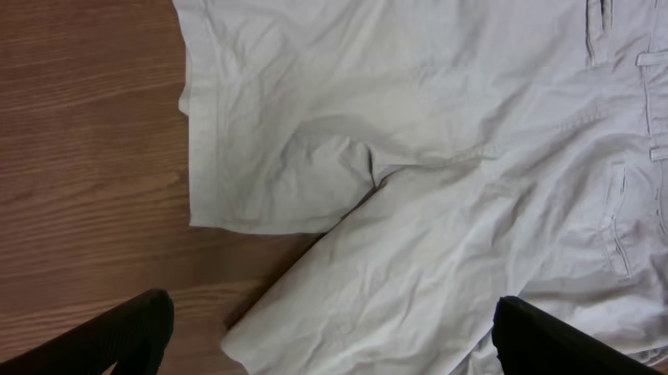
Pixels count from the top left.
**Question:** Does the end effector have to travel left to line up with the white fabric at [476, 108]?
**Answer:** No.

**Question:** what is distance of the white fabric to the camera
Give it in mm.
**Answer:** 367

